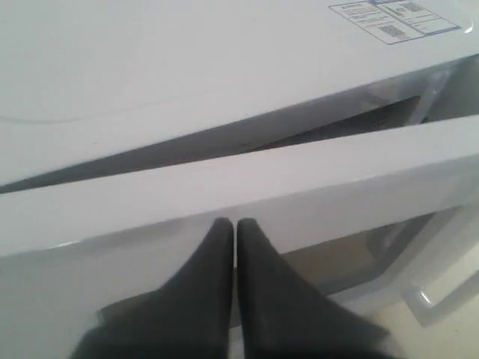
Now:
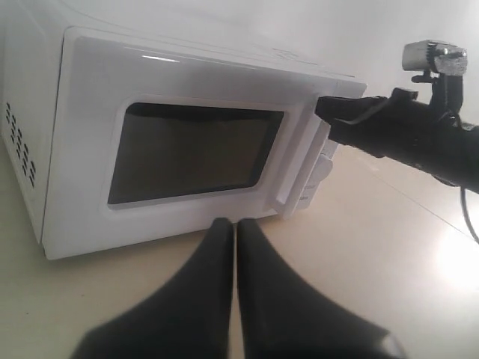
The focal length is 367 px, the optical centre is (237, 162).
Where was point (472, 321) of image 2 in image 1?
out of view
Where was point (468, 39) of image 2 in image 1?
out of view
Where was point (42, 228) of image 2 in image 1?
out of view
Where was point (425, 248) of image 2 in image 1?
out of view
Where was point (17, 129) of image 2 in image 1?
out of view
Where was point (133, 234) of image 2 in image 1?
out of view
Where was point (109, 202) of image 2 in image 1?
out of view
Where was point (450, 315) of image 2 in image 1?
out of view
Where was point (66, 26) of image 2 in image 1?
out of view
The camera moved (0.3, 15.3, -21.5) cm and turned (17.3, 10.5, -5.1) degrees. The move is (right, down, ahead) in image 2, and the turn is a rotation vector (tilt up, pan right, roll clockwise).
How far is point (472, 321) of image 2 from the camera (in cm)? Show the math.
Same point in image 1: out of view, so can't triangulate
Depth ≈ 54.3 cm
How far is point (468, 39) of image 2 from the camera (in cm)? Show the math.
Same point in image 1: out of view, so can't triangulate
Depth ≈ 130.2 cm
